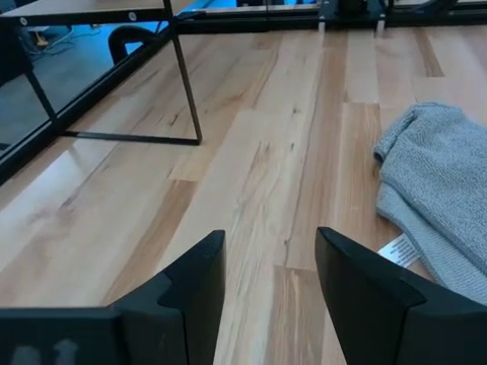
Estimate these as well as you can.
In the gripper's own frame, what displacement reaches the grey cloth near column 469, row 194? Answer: 7.1 in right, 1.7 in down, 6.1 in forward
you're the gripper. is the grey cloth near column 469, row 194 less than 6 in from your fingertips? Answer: No
